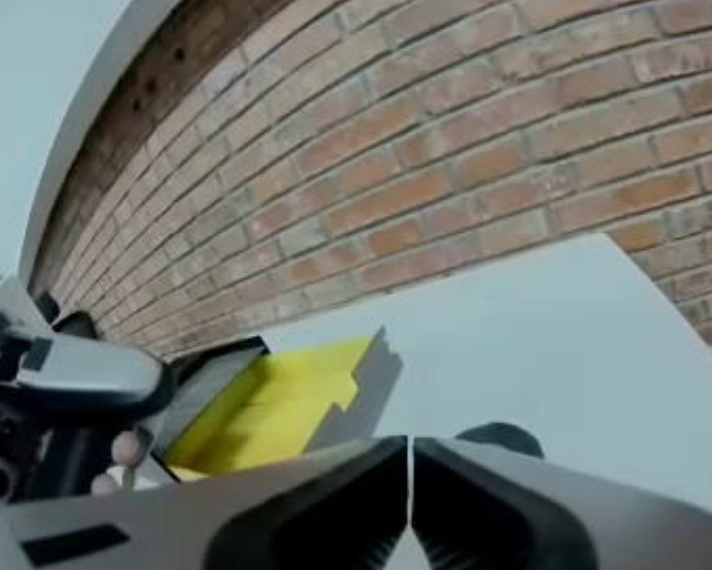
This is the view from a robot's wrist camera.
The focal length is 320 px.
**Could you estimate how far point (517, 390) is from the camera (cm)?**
Maybe 22.0cm.

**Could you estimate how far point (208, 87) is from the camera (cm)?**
Maybe 52.9cm.

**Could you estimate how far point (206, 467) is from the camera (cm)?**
Maybe 31.6cm.

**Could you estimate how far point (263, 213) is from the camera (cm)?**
Maybe 59.7cm.

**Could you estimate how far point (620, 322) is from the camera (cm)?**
Maybe 21.3cm.

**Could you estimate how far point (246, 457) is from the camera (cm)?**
Maybe 30.5cm.

